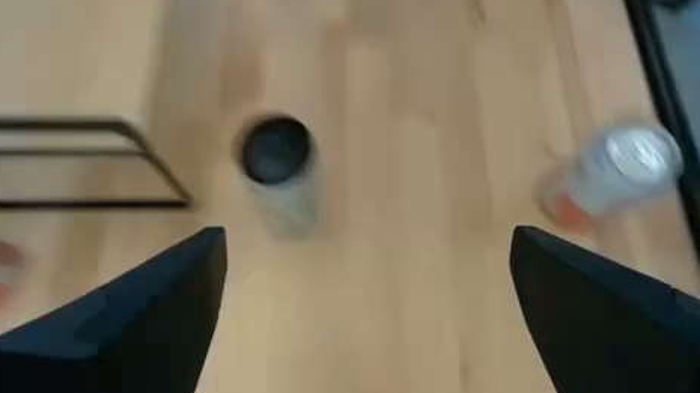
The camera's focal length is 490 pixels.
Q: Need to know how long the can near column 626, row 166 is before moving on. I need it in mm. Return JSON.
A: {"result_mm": 125}
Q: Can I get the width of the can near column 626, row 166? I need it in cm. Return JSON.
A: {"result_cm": 5.8}
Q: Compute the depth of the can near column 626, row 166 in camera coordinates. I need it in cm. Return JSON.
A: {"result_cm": 36.2}
